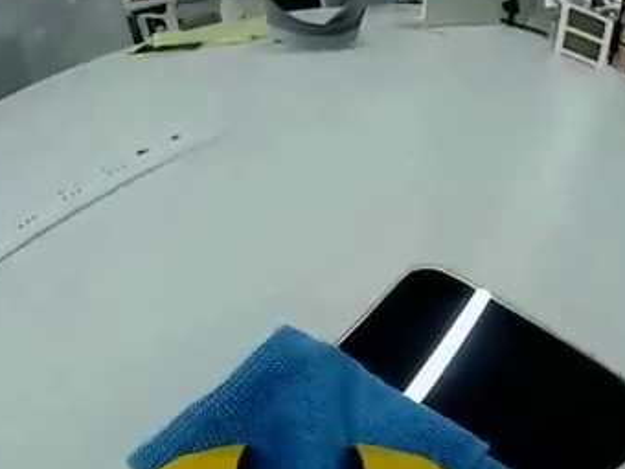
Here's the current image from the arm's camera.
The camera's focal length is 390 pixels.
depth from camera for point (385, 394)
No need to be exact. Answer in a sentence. Relative to the camera, point (385, 394) sits at a depth of 13 centimetres.
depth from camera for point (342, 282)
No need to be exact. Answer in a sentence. Relative to the camera, point (342, 282) sits at a depth of 20 centimetres.
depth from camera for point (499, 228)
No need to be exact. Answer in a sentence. Relative to the camera, point (499, 228) sits at a depth of 24 centimetres.
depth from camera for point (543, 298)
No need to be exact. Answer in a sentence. Relative to the camera, point (543, 298) sits at a depth of 19 centimetres.
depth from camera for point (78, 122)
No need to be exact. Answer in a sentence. Relative to the camera, point (78, 122) sits at a depth of 40 centimetres.
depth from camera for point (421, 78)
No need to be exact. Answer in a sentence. Relative to the camera, point (421, 78) sits at a depth of 50 centimetres.
